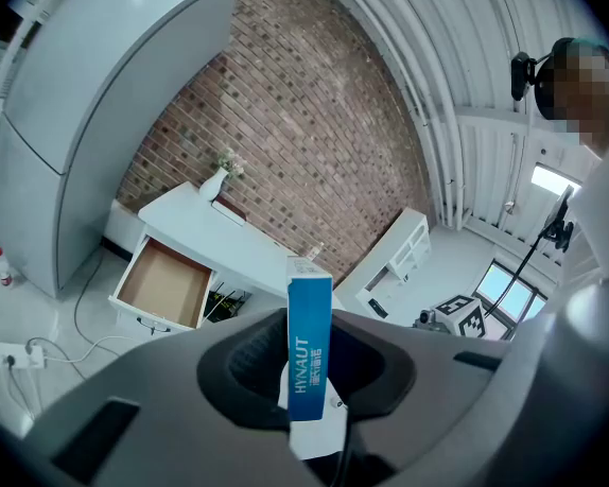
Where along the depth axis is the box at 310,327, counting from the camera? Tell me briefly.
About 9 cm.

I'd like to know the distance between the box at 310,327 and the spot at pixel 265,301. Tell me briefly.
Roughly 124 cm in a straight line.

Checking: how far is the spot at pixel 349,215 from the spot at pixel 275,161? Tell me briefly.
Estimated: 92 cm.

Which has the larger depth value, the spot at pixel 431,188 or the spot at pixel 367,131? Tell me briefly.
The spot at pixel 431,188.

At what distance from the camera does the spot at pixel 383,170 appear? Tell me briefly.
148 cm.

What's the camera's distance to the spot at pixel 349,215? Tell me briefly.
Roughly 159 cm.

